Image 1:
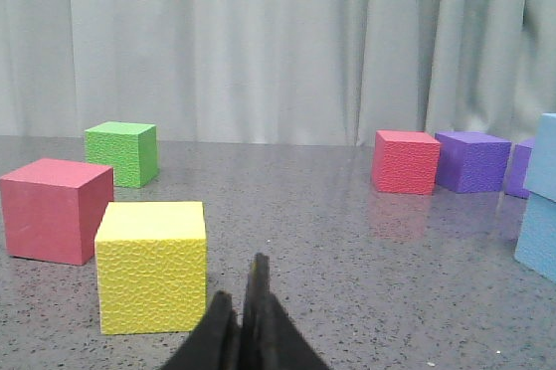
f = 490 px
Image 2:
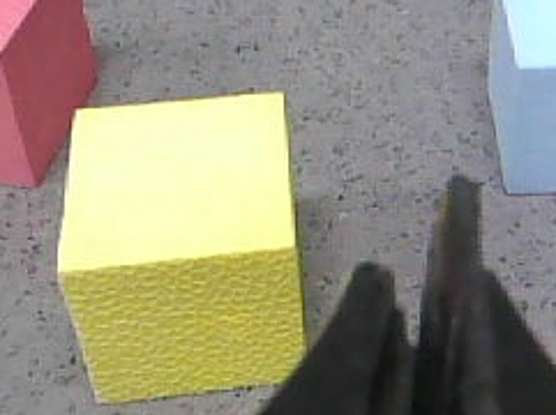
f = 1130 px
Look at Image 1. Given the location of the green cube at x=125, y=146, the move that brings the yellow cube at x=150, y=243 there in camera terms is 79 millimetres to the left, 90 millimetres up and 260 millimetres forward.
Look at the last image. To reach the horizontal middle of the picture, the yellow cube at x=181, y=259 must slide right.
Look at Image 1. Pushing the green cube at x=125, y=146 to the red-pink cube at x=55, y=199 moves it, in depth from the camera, closer
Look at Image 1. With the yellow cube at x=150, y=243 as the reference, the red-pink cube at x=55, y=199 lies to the left in the picture.
